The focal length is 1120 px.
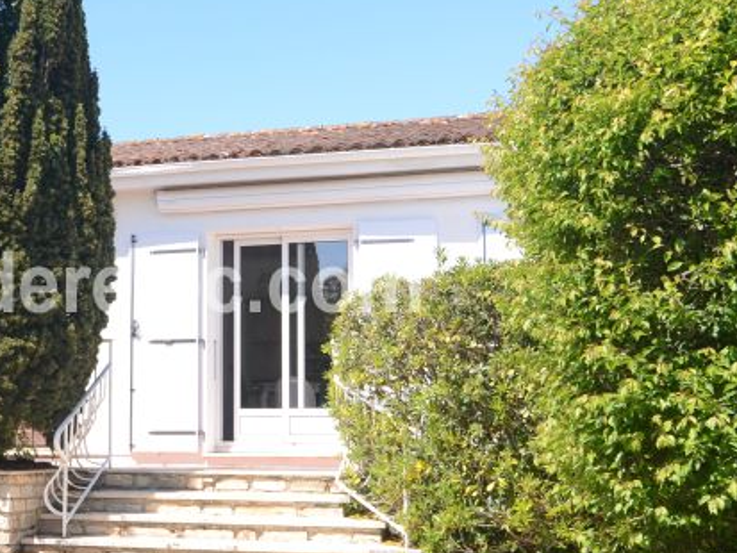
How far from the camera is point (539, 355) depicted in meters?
7.79

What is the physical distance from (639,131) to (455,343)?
3.74 m

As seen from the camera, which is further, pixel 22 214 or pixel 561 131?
pixel 22 214

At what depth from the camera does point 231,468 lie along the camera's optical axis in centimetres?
1259

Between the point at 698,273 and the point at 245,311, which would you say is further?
the point at 245,311

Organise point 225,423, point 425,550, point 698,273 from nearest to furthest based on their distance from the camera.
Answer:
point 698,273 < point 425,550 < point 225,423

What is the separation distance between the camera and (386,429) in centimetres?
1066

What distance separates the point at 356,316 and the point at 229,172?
3914 millimetres

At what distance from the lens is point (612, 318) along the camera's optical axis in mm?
7046

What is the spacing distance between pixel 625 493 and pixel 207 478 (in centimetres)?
603

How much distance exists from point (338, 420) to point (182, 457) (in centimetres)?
333

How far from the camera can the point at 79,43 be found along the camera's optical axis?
474 inches

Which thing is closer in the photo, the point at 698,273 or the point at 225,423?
the point at 698,273

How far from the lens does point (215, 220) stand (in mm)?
14409

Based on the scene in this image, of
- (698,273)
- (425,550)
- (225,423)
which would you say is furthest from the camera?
(225,423)

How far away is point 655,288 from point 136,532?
6245mm

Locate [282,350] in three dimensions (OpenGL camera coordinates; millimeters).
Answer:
(-1122, -948, -14425)

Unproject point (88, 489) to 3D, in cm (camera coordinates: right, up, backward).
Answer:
(-299, -228, -1166)

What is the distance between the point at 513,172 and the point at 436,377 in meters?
3.05

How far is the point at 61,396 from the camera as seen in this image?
11338 mm

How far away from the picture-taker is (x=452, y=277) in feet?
34.4

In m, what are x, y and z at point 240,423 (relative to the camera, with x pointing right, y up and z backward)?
(-1.67, -1.90, -14.41)

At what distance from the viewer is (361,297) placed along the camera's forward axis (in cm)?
1121
